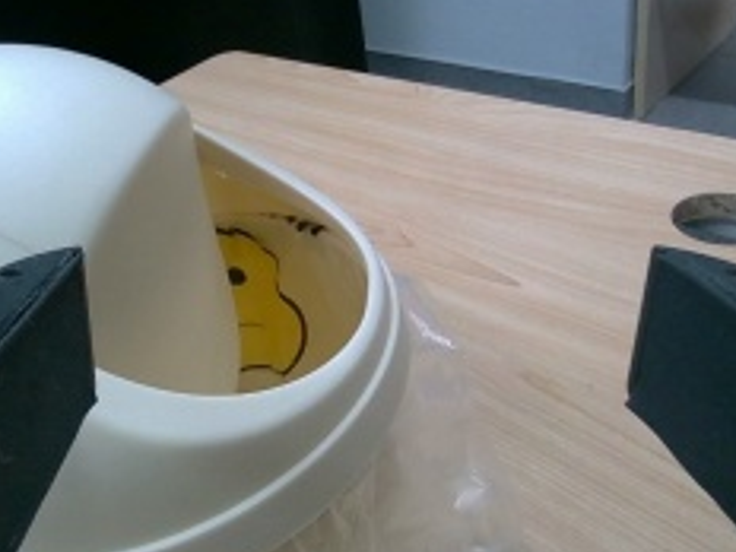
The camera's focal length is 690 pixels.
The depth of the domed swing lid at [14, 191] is 11.7 cm.
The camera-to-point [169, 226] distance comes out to 16.0 cm.
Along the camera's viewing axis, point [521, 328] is 35.0 cm out.
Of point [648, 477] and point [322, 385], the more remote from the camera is point [648, 477].
